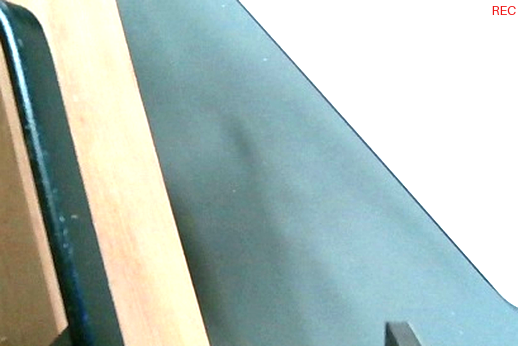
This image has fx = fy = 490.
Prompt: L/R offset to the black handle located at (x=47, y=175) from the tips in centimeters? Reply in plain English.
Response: Roughly 4.9 centimeters left.

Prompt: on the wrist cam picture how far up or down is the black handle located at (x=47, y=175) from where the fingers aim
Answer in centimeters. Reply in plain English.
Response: Offset is 5.3 centimeters up.

